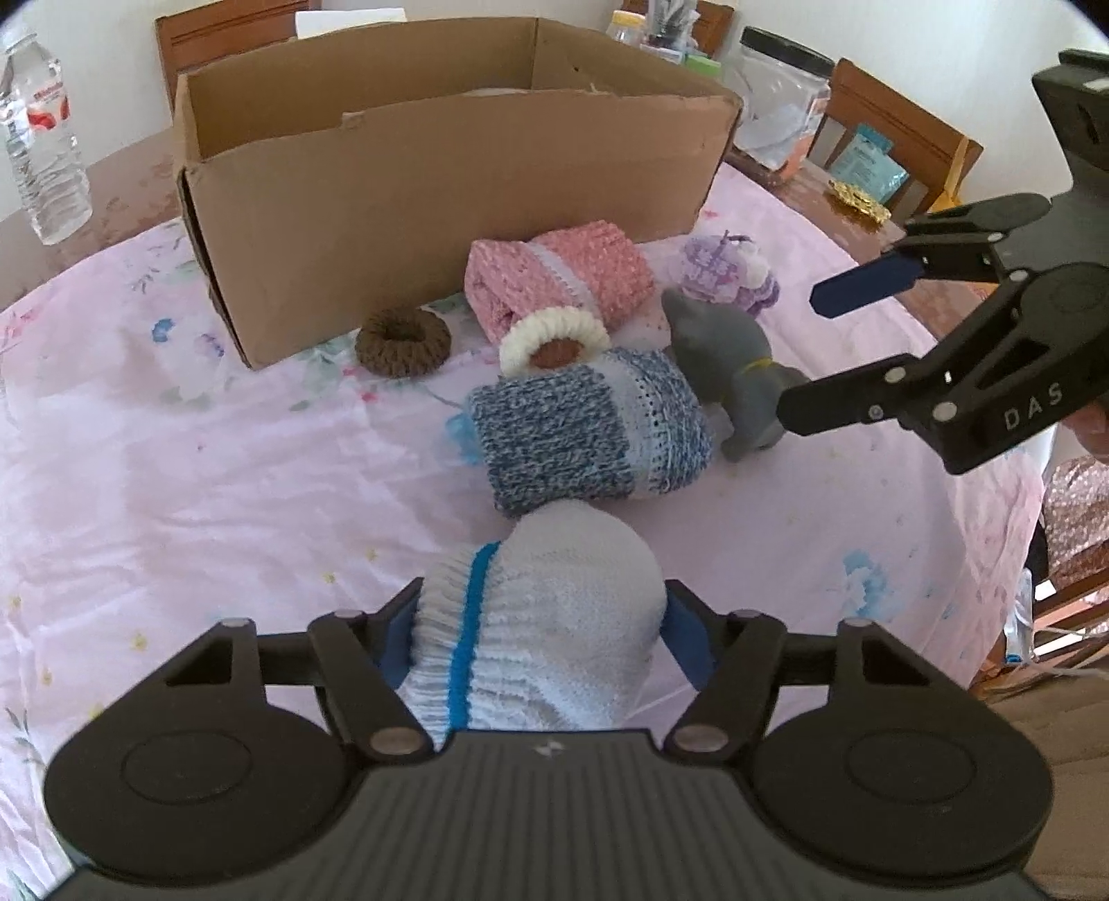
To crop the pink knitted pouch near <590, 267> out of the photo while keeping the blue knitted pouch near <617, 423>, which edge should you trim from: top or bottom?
top
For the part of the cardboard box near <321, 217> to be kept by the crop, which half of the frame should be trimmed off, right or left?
right
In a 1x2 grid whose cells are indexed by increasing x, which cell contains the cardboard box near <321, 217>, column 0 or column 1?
column 0
